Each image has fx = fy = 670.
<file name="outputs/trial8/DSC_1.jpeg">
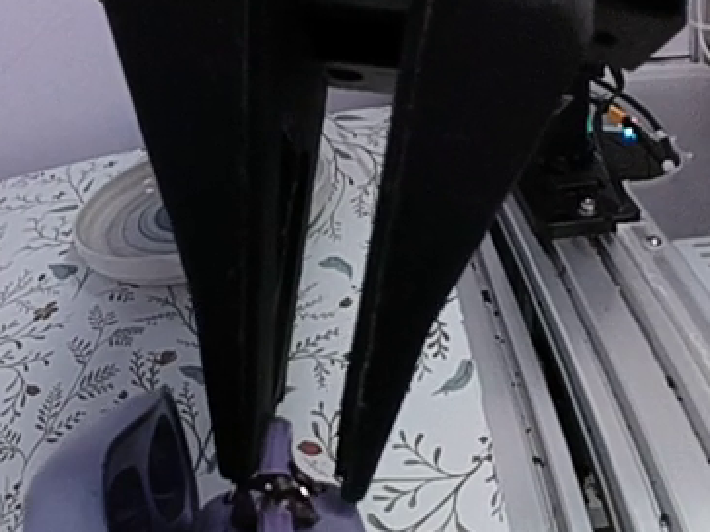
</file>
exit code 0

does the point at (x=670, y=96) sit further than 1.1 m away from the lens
no
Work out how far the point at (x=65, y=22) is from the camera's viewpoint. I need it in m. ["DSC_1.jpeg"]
0.591 m.
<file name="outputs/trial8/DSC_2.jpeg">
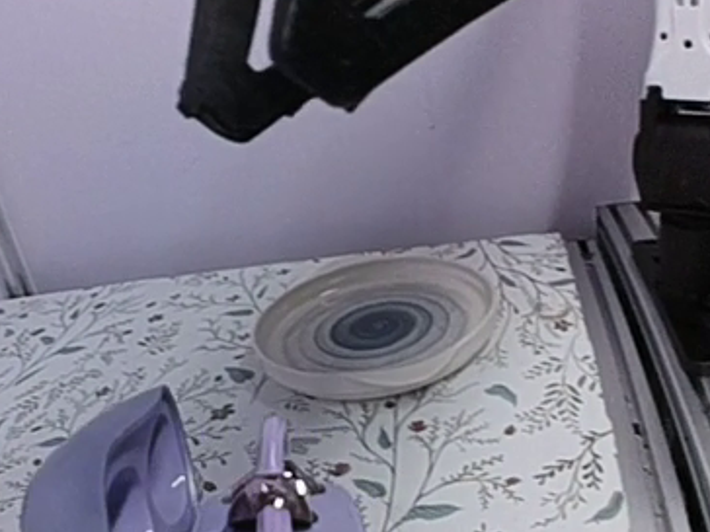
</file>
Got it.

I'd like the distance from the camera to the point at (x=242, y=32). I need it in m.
0.123 m or so.
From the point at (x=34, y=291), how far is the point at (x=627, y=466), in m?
Around 0.783 m, point to point.
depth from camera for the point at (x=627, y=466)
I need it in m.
It's about 0.326 m away.
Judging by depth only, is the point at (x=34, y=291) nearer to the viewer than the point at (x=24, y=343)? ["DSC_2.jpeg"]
no
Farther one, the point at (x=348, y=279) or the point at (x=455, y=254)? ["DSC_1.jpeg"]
The more distant is the point at (x=348, y=279).
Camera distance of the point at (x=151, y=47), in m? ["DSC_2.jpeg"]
Roughly 0.669 m.
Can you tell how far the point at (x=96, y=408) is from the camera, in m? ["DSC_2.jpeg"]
That's 0.484 m.
